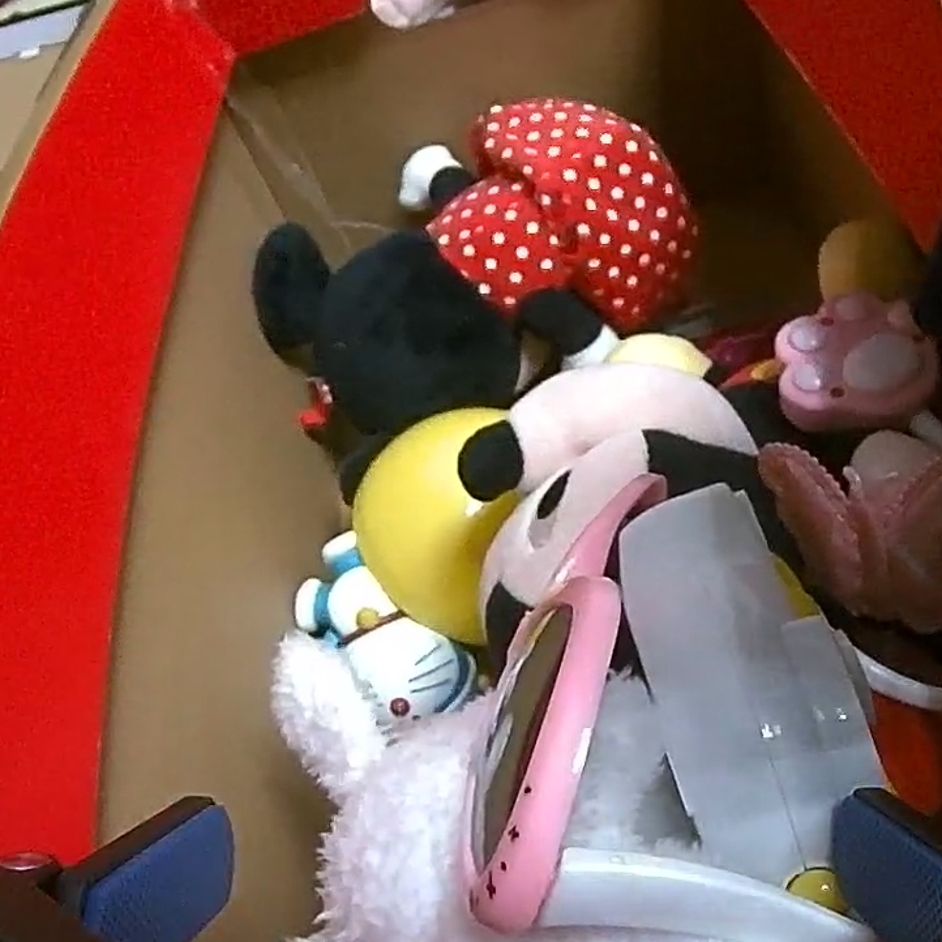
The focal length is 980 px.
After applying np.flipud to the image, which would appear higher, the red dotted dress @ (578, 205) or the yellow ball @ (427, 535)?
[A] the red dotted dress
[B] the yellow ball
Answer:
B
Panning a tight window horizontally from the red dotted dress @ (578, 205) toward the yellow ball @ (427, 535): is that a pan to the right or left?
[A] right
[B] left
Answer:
B
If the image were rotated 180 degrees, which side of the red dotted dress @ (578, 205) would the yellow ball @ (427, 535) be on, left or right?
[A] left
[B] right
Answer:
B
